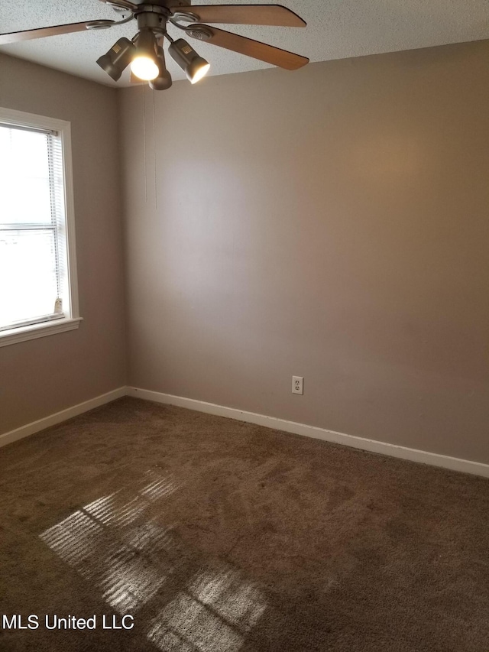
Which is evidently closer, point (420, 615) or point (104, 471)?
point (420, 615)

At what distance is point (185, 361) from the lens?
3.99 m

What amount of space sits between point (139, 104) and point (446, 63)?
213 centimetres

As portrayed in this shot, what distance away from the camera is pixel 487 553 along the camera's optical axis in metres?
2.34

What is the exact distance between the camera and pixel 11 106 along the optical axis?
3.18 metres

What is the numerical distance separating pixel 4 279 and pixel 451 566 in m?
2.98

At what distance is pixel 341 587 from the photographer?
2.11 metres

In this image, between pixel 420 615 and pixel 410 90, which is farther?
pixel 410 90

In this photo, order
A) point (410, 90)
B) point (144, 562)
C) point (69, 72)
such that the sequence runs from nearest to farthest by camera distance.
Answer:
point (144, 562)
point (410, 90)
point (69, 72)

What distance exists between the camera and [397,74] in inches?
115

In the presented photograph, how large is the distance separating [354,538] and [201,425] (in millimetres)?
1534

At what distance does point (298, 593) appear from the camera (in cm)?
207

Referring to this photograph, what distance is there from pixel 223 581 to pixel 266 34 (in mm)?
2577

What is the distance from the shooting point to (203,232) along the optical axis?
12.2 feet

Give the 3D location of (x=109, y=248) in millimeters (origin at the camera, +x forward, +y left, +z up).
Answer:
(4027, 1042, 596)

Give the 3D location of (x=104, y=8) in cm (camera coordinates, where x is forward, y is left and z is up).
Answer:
(240, 64, 146)

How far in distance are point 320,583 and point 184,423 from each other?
1.81 m

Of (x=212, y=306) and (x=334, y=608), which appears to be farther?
(x=212, y=306)

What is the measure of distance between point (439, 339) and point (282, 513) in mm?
1334

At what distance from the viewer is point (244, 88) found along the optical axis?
3.39 metres

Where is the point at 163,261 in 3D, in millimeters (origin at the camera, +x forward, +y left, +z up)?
(3957, 618, 487)

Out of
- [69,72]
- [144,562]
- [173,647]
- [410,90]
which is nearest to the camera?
[173,647]

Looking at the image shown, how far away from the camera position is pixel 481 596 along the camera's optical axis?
208 cm
